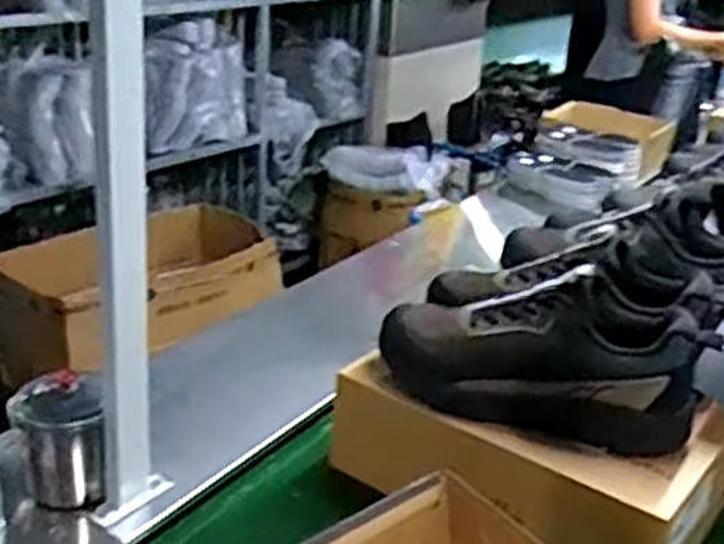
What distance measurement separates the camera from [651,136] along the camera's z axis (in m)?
2.12

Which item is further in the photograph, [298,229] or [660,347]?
[298,229]

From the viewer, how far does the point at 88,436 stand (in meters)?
0.88

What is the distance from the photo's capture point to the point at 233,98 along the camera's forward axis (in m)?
2.54

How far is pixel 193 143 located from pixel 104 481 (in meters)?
1.75

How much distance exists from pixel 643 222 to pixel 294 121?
5.973 ft

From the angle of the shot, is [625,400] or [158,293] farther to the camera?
[158,293]

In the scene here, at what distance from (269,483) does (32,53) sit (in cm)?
154.5

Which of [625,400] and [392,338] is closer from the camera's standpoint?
[625,400]

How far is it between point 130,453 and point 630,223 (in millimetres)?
615

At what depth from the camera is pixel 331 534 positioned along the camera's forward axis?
58.2 centimetres

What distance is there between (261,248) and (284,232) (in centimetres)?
53.8

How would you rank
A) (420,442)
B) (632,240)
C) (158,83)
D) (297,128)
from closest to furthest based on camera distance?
(420,442)
(632,240)
(158,83)
(297,128)

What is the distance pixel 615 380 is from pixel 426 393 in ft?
0.60

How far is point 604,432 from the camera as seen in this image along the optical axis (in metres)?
0.85

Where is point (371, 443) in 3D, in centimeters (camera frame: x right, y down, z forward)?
(1.0, 18.2, 95.7)

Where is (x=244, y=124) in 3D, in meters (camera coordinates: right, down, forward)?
(-0.339, -0.426, 2.603)

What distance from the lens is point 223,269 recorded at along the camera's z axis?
212.7 cm

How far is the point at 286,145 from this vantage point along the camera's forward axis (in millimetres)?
2799

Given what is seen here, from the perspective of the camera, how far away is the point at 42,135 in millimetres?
2030

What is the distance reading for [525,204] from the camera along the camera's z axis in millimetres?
1941

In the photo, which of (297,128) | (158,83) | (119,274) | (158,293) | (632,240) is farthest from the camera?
(297,128)

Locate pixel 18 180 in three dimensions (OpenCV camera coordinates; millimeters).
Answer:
(-771, -206, 2027)
